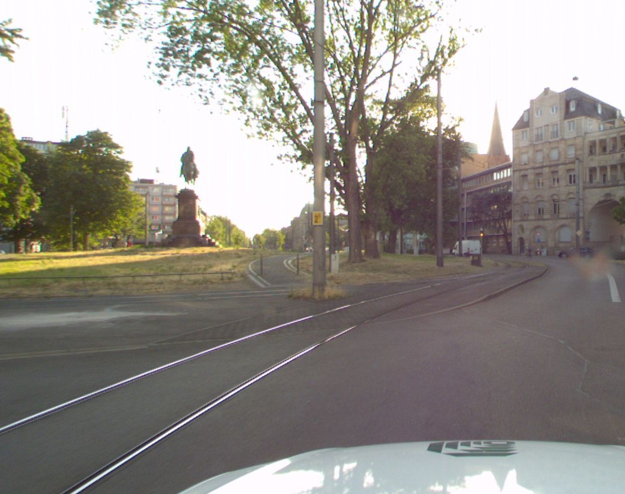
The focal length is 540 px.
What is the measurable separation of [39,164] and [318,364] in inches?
3283

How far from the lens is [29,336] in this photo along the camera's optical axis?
430 inches

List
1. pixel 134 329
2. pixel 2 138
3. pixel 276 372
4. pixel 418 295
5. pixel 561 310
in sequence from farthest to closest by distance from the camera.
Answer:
pixel 2 138
pixel 418 295
pixel 561 310
pixel 134 329
pixel 276 372

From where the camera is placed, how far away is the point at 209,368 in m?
7.80

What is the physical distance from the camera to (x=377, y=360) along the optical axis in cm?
749

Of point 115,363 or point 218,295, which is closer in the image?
point 115,363

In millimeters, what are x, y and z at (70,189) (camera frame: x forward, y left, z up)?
(75181, 27259, 6893)

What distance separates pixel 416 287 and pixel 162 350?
43.5ft

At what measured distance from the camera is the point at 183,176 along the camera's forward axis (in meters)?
61.2

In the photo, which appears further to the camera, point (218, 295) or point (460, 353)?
point (218, 295)

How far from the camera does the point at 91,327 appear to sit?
38.7 feet

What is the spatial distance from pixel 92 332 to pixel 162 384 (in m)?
4.69

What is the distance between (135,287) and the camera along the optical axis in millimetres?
22032

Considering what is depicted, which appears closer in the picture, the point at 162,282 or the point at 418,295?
the point at 418,295

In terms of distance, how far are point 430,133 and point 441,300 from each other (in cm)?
2346

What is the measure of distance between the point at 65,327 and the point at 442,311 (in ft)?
24.8

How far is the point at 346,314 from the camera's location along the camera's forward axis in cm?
1304

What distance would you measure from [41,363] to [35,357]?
48 centimetres

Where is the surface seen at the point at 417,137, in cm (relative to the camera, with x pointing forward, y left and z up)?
(3191, -643, 651)

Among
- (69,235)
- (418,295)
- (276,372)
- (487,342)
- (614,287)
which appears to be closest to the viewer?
(276,372)

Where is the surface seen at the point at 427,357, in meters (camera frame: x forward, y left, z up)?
(7.50, -1.66, -1.55)

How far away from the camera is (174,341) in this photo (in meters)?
10.1

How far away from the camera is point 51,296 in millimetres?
19822
